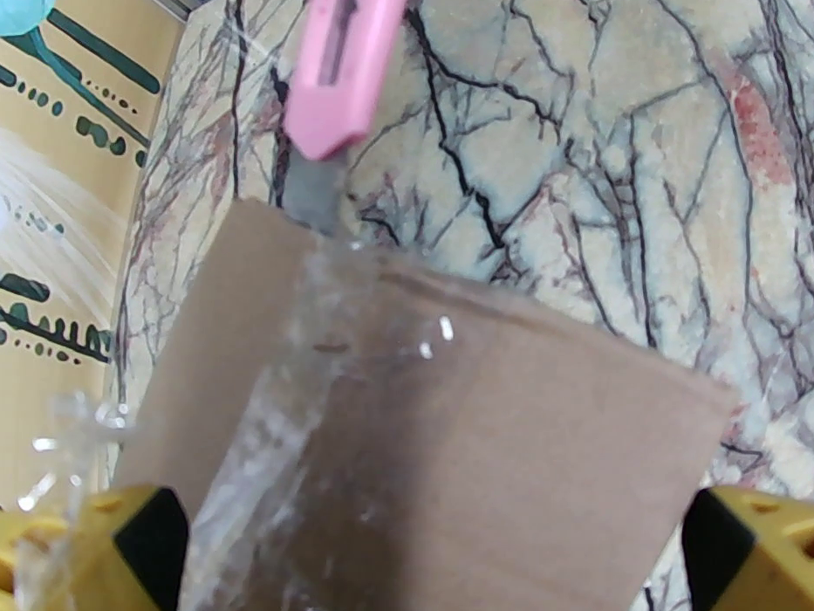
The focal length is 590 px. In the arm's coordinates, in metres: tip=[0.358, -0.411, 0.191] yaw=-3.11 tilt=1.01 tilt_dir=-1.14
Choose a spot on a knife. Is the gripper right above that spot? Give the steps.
Knife: at (348, 65)
Where the gripper would land: (618, 481)
Offset right in the image ≈ -0.007 m
Offset up in the image ≈ 0.089 m
Image right, in the arm's axes = (cos(yaw), sin(yaw)) = (cos(-3.11), sin(-3.11)) = (-1.000, -0.032)
Image up, in the arm's axes = (-sin(yaw), cos(yaw)) = (0.032, -1.000)
Move = offset right * image right + offset up * image up = -0.007 * (-1.000, -0.032) + 0.089 * (0.032, -1.000) = (0.010, -0.089) m
New position = tip + move = (0.358, -0.411) + (0.010, -0.089) = (0.368, -0.500) m
Length of the move = sqrt(0.010^2 + (-0.089)^2) = 0.090 m
Lined up (within 0.02 m)? 0.090 >= 0.02, so no
